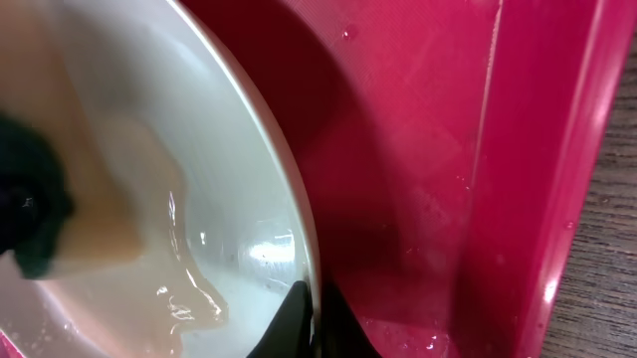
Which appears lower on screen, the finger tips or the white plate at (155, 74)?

The finger tips are lower in the image.

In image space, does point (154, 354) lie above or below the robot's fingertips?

In the photo, point (154, 354) is below the robot's fingertips.

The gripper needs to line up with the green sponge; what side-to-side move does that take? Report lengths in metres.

It's 0.106 m to the left.

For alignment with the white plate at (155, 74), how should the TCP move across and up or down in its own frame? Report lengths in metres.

Adjust 0.053 m to the left and 0.058 m up.

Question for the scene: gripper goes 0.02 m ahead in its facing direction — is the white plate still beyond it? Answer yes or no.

Yes

